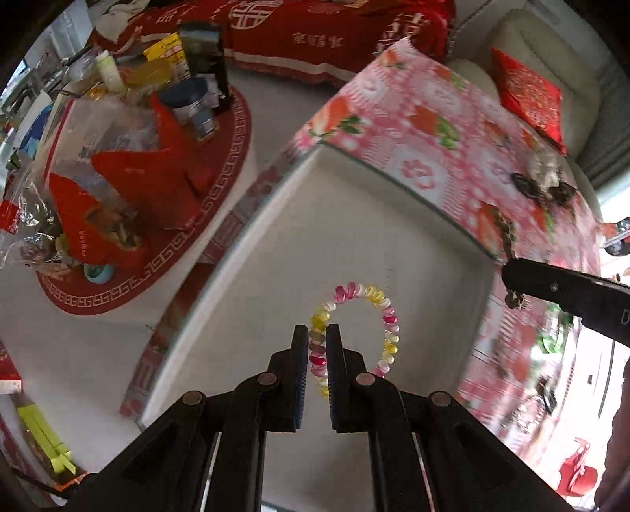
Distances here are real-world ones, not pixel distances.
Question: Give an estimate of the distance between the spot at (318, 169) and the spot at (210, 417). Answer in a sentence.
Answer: The straight-line distance between the spot at (318, 169) and the spot at (210, 417) is 23.4 centimetres.

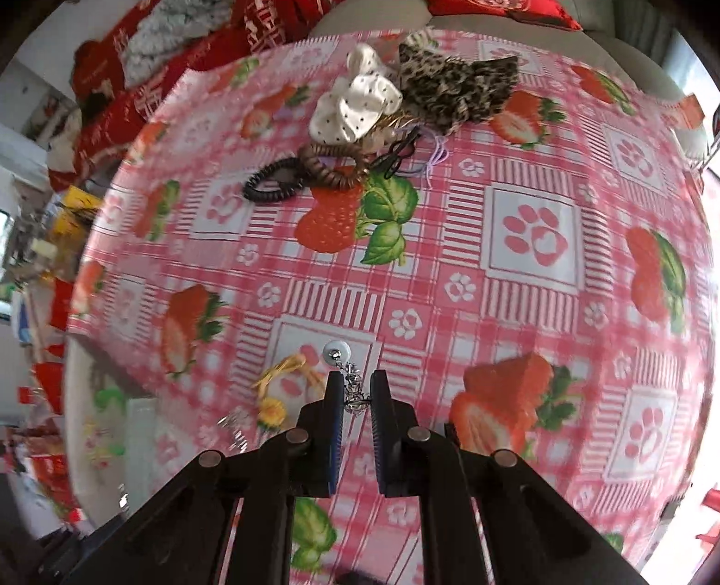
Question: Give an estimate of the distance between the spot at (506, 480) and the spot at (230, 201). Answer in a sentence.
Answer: The straight-line distance between the spot at (506, 480) and the spot at (230, 201) is 27.3 centimetres.

